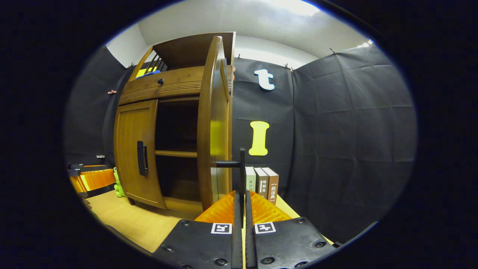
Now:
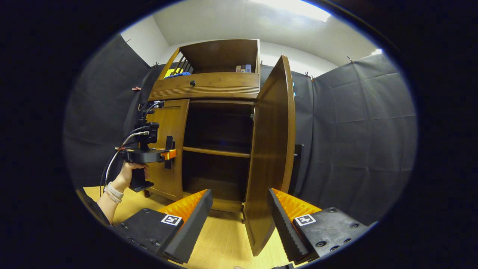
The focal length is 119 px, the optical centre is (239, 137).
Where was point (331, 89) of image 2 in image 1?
[311, 80]
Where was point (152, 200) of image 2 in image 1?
[139, 208]
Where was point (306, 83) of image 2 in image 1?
[285, 75]
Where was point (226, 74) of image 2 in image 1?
[195, 69]
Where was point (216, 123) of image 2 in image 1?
[191, 122]
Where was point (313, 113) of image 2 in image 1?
[293, 104]
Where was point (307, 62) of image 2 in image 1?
[288, 55]
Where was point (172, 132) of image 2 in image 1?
[142, 136]
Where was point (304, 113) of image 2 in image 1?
[285, 104]
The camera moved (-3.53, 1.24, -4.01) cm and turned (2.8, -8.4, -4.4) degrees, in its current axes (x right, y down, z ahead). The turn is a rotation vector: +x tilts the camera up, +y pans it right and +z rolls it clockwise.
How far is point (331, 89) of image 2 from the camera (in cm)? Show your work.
Same point in image 1: (311, 80)
Lens distortion: too large to triangulate
Estimated depth: about 80.2 cm
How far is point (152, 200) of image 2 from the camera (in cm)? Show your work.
Same point in image 1: (139, 208)
Lens distortion: too large to triangulate
Estimated depth: about 45.6 cm
